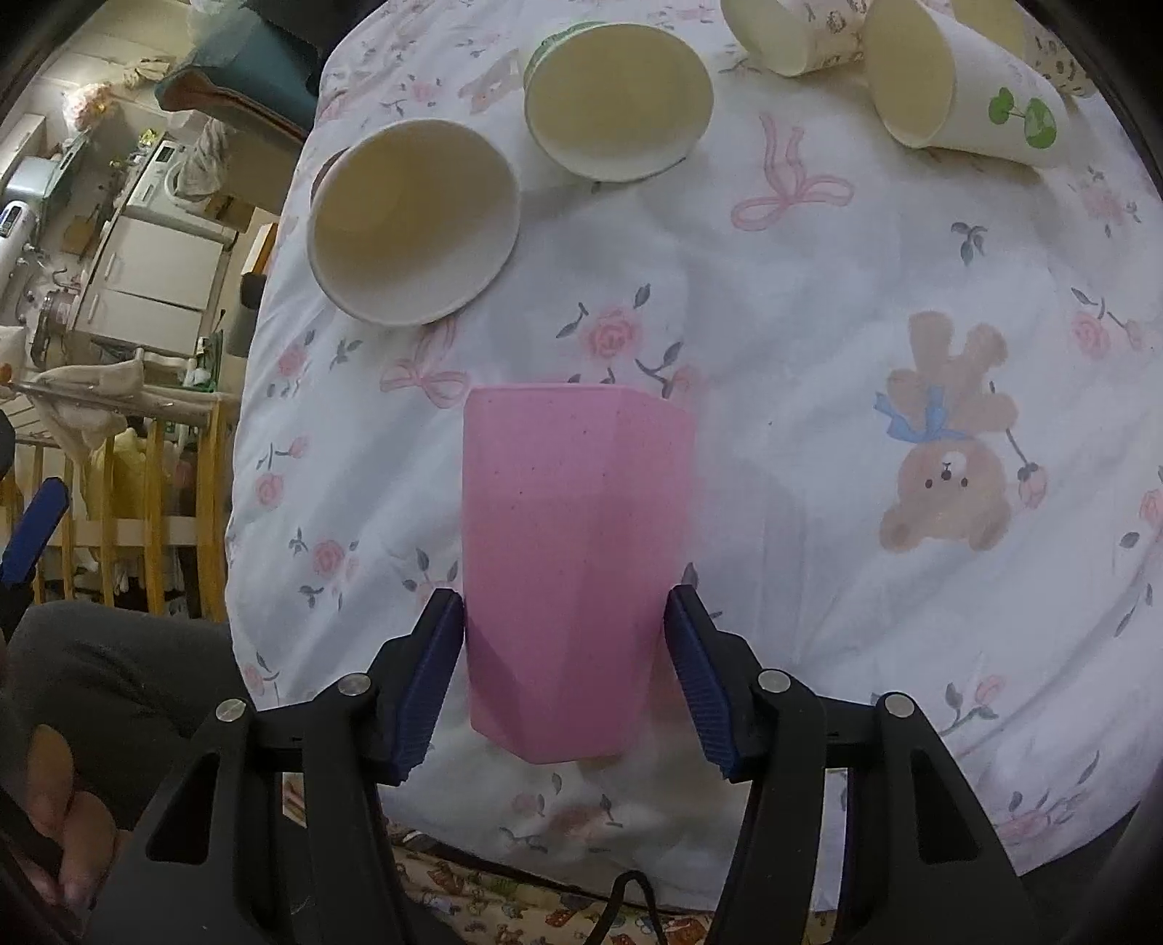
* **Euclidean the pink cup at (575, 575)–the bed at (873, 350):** 0.11 m
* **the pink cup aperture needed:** 0.05 m
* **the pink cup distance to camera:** 0.10 m
